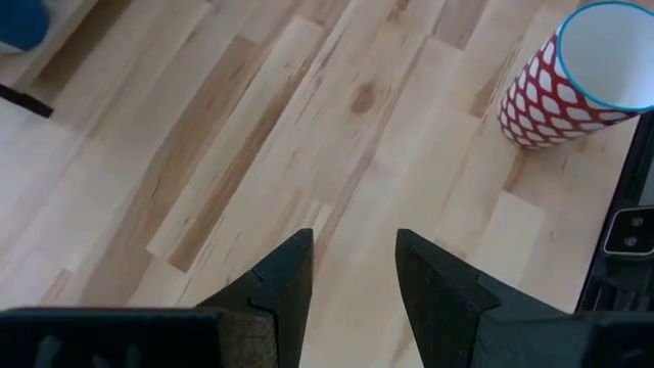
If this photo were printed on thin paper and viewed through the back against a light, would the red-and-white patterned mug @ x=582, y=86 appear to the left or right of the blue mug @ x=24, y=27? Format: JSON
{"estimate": "left"}
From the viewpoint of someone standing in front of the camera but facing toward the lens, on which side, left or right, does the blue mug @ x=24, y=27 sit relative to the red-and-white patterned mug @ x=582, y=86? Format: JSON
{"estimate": "right"}
